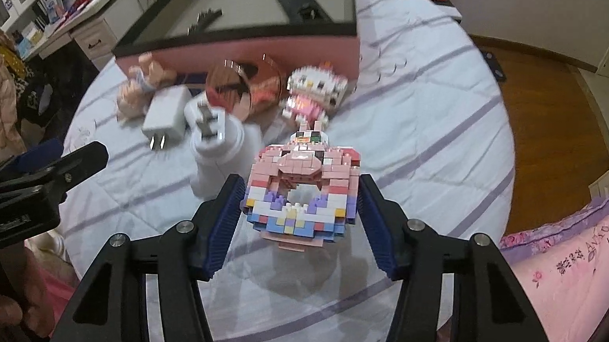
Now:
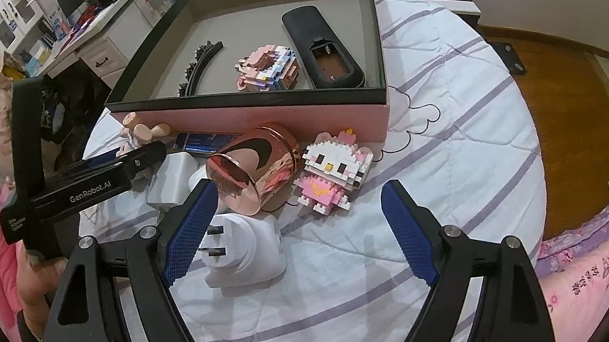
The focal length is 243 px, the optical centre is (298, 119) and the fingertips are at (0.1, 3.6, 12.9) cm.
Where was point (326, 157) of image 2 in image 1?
[308, 77]
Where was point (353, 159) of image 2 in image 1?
[330, 79]
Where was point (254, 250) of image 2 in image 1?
[243, 140]
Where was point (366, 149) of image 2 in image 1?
[341, 76]
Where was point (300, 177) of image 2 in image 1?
[284, 99]
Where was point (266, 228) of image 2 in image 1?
[253, 131]
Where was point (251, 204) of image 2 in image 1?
[242, 110]
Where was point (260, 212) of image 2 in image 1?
[249, 119]
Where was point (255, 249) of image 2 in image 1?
[243, 140]
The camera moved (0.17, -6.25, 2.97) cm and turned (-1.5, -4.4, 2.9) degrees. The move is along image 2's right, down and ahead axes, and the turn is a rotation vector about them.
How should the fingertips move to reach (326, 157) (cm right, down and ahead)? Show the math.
In image 1: (308, 77)
Lens distortion: small
With the camera's turn undone = (308, 77) rotated by (1.5, 4.4, -2.9) degrees = (325, 69)
Parallax in y = 69 − 157 = -88 px
Pixels from centre = 69 − 119 = -50 px
Depth = (focal length × move down − pixels from centre × move ahead) / parallax = (243 × (-6.25) − (-50) × 2.97) / (-88) = (-1518.75 − (-148.5)) / (-88) = -1370.25 / (-88) = 15.6 cm
Right of the camera = (x − centre x) × depth / focal length = (326 − 298) × 15.6 / 243 = 1.8 cm
Down from the camera = (y − centre y) × depth / focal length = (157 − 119) × 15.6 / 243 = 2.4 cm
Offset = (right, down, depth) − fingertips = (1.8, 2.4, 15.6) − (0.1, 3.6, 12.9) = (1.7, -1.2, 2.7) cm
If I closed now, would that point be between the fingertips? no
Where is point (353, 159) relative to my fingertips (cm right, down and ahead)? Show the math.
In image 1: (330, 79)
Lens distortion: small
With the camera's turn undone = (330, 79) rotated by (1.5, 4.4, -2.9) degrees = (347, 70)
Parallax in y = 70 − 159 = -89 px
Pixels from centre = 70 − 119 = -49 px
Depth = (focal length × move down − pixels from centre × move ahead) / parallax = (243 × (-6.25) − (-49) × 2.97) / (-89) = (-1518.75 − (-145.53)) / (-89) = -1373.22 / (-89) = 15.4 cm
Right of the camera = (x − centre x) × depth / focal length = (353 − 298) × 15.4 / 243 = 3.5 cm
Down from the camera = (y − centre y) × depth / focal length = (159 − 119) × 15.4 / 243 = 2.5 cm
Offset = (right, down, depth) − fingertips = (3.5, 2.5, 15.4) − (0.1, 3.6, 12.9) = (3.4, -1.1, 2.5) cm
If I closed now, would that point be between the fingertips? no
